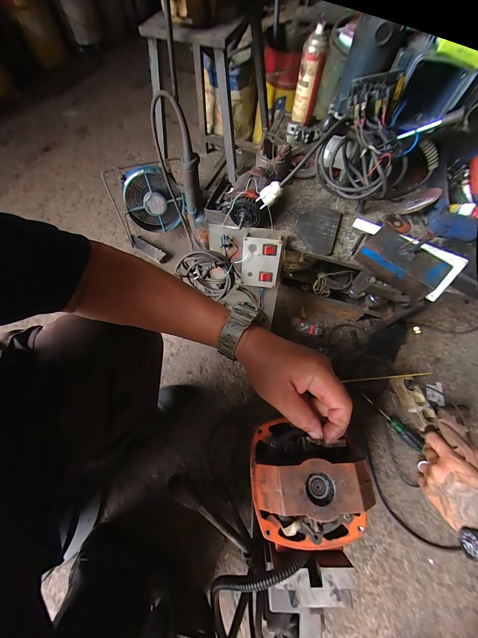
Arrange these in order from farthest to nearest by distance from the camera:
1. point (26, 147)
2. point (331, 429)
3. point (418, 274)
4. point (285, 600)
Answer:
point (26, 147)
point (418, 274)
point (285, 600)
point (331, 429)

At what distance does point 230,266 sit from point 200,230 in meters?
0.300

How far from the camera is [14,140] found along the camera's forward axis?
110.3 centimetres

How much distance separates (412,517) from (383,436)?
186 mm

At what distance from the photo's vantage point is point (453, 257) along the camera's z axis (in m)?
0.476

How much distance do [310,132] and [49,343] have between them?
2.730 ft

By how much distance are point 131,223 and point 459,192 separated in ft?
3.554

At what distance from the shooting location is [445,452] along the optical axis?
372 mm

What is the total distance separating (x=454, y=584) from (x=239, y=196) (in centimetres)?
103.8

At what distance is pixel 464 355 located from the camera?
74.6 cm

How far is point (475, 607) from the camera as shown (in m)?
0.518

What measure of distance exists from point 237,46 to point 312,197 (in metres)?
0.805

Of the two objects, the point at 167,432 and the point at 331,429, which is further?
the point at 167,432

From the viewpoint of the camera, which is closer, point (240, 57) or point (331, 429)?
point (331, 429)

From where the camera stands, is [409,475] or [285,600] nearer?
[285,600]

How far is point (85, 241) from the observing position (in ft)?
0.890

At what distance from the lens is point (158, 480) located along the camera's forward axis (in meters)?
0.618

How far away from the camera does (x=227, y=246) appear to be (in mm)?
546

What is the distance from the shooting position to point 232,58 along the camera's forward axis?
96.7 cm

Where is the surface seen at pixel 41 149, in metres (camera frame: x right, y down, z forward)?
(-0.963, -0.823, 1.097)

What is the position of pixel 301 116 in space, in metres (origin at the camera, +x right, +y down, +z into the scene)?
(0.197, -0.635, 0.710)

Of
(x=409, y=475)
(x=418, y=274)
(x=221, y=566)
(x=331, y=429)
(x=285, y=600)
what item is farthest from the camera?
(x=409, y=475)

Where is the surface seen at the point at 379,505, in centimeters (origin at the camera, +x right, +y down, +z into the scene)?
(36.8, 48.9, 59.2)
